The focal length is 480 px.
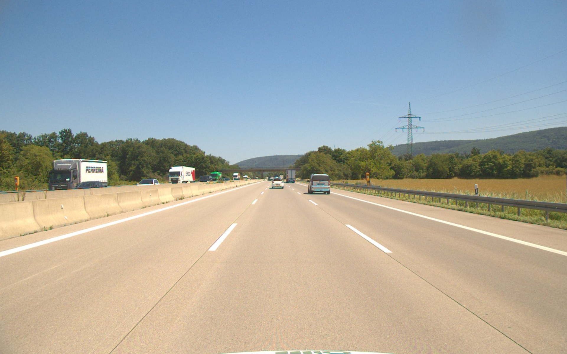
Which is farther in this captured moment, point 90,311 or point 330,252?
point 330,252

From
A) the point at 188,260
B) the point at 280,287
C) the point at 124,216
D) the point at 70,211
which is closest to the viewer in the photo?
the point at 280,287

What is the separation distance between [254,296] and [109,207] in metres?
14.4

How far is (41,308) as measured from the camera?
5.51 meters

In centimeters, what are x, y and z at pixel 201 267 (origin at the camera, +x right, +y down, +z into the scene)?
(-148, 151, 812)

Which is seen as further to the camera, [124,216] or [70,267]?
[124,216]

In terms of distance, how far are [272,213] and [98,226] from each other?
7.51 metres

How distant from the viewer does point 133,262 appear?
8434 millimetres

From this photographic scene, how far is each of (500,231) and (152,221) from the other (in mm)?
11060

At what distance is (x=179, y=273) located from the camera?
752 centimetres

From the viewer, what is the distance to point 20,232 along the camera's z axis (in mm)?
12159

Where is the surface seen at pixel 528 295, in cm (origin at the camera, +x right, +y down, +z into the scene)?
(318, 153, 632)

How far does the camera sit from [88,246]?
10371 millimetres

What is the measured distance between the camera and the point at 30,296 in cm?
611

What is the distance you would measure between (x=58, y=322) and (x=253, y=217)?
13.1 m

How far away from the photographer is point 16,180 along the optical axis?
192 feet

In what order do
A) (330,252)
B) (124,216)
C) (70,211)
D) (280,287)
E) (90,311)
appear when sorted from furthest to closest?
(124,216), (70,211), (330,252), (280,287), (90,311)

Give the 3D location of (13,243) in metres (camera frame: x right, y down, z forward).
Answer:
(-6.20, 1.50, 10.75)

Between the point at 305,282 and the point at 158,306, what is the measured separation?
222 cm

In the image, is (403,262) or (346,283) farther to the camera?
(403,262)

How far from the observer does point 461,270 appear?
7.98 metres

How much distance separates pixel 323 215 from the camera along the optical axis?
759 inches

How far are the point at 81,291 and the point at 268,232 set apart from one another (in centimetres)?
732
